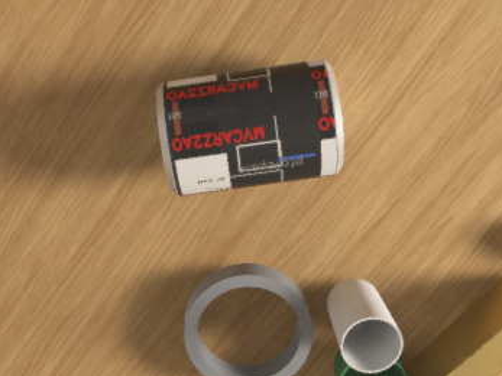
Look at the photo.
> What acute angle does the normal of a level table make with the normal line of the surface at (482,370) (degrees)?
about 0°
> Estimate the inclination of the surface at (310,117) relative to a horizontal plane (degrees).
about 13°
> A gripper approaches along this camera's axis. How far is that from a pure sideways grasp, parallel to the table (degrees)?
about 75°
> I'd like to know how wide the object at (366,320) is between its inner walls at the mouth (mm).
about 38 mm
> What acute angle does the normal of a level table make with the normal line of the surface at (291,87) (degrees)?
about 46°
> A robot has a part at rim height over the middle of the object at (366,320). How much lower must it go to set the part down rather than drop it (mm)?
about 63 mm
